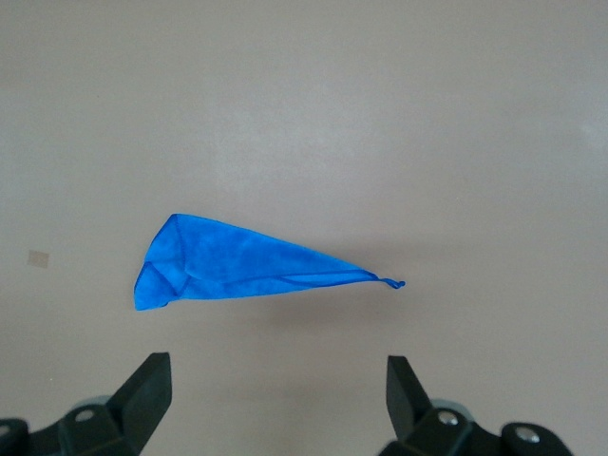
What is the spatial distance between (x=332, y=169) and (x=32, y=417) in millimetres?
618

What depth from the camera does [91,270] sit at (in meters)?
0.560

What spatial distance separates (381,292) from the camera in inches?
22.11

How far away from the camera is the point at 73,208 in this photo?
0.550 m

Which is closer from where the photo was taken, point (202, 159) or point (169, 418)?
point (202, 159)

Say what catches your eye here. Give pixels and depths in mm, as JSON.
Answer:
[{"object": "towel", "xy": [237, 266], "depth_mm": 549}]

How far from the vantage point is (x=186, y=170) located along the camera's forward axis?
0.544 meters

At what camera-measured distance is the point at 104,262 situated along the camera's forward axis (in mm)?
559

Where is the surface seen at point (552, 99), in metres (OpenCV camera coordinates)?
(0.359, -0.190, 0.531)

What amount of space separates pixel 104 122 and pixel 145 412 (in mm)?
525

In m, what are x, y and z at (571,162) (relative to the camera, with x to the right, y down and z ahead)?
(0.393, -0.099, 0.540)

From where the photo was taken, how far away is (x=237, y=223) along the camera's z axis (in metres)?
0.552

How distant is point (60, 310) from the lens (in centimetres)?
56.7

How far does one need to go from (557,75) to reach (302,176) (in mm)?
396

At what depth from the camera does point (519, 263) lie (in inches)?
21.89

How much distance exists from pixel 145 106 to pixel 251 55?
17.1cm

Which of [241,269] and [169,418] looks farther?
[169,418]
